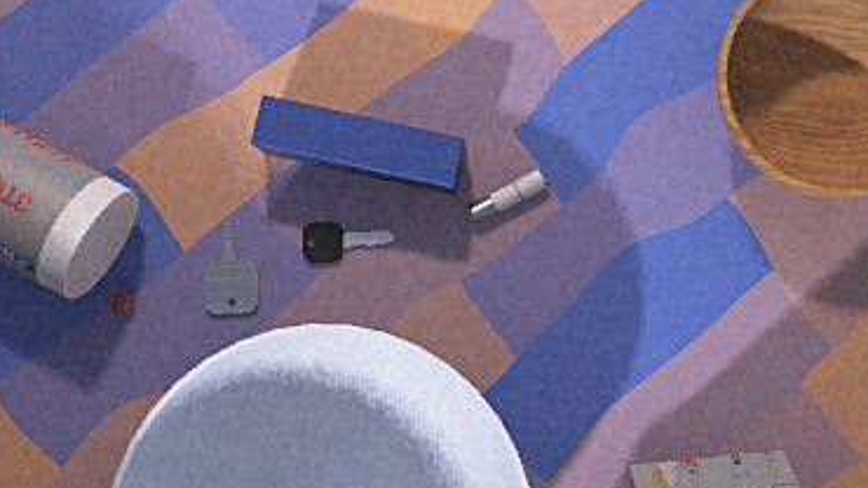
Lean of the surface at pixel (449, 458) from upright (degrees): 47°
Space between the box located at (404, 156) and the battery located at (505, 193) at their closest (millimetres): 9mm
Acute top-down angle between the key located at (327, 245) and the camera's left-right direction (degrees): 3°
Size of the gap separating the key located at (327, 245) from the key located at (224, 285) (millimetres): 25mm
